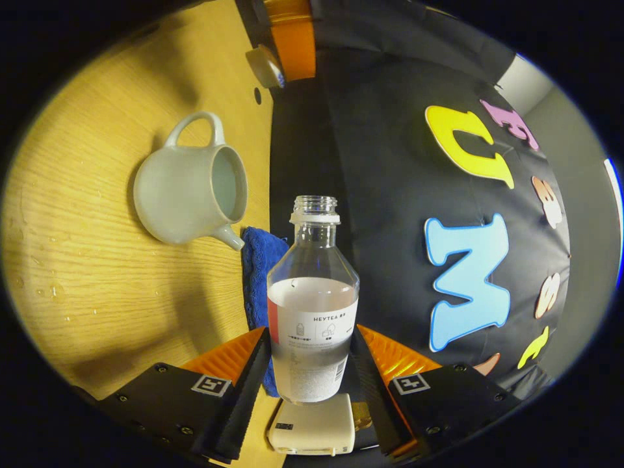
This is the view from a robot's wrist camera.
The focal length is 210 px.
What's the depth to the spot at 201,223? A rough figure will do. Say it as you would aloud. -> Four inches.
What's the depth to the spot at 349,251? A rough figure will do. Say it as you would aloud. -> Sixteen inches.
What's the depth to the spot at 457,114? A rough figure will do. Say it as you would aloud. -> Sixteen inches.
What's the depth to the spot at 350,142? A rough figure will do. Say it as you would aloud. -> Seventeen inches.
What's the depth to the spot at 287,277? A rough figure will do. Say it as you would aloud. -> Four inches.
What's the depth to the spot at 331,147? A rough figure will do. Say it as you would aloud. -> Seventeen inches.
